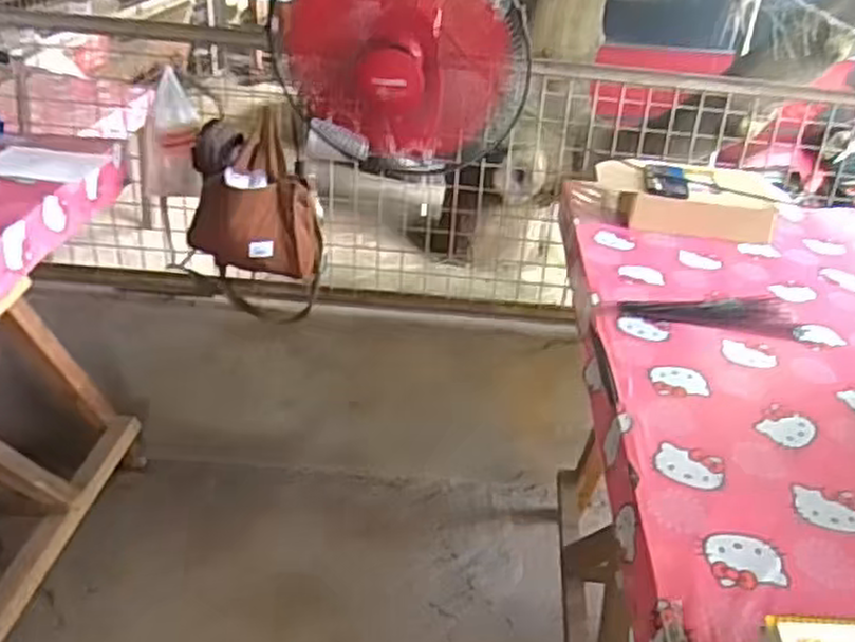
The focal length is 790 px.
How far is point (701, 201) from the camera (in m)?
1.528
